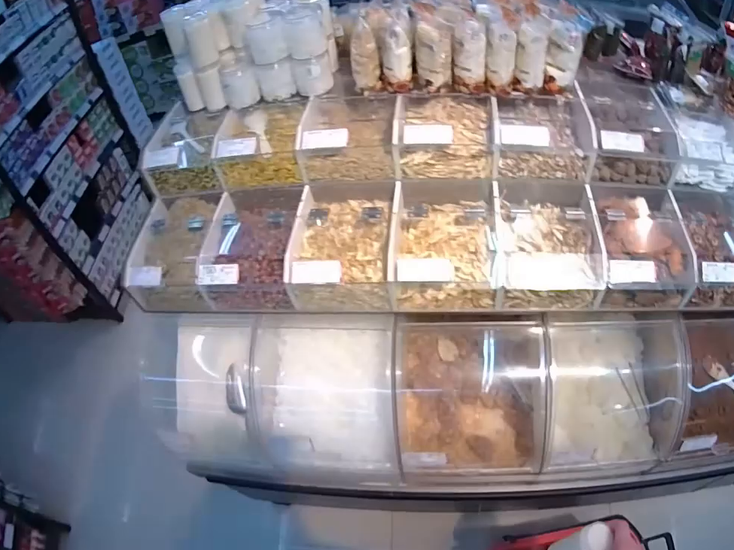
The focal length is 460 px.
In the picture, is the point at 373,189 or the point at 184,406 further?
the point at 184,406

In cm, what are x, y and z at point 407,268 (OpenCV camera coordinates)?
(7.1, -1.2, 82.1)

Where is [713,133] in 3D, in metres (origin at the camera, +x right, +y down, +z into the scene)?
(0.772, -0.344, 0.805)

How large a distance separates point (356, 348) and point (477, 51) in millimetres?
691

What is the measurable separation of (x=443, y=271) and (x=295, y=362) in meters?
0.444

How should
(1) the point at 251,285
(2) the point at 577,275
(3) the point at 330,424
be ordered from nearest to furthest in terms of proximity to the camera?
(2) the point at 577,275, (1) the point at 251,285, (3) the point at 330,424

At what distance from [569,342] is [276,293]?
0.661m

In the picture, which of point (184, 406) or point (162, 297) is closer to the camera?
point (162, 297)

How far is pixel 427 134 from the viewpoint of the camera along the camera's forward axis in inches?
34.04

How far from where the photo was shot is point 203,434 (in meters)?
1.015

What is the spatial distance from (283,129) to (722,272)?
972 millimetres

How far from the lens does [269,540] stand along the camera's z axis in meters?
2.412

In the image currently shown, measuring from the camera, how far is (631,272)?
0.733 meters

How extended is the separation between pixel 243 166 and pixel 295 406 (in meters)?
0.535

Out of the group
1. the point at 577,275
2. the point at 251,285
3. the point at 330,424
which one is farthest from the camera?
the point at 330,424

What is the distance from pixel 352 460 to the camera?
0.944 meters

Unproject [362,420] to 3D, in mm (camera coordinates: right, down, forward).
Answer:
(-16, 322, 1001)

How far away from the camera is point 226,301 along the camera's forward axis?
92.0 cm

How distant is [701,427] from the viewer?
0.830 meters

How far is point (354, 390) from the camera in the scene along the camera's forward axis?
1.013 meters

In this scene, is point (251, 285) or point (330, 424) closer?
point (251, 285)

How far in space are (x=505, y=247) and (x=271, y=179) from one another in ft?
1.666

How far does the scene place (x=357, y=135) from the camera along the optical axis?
1009mm
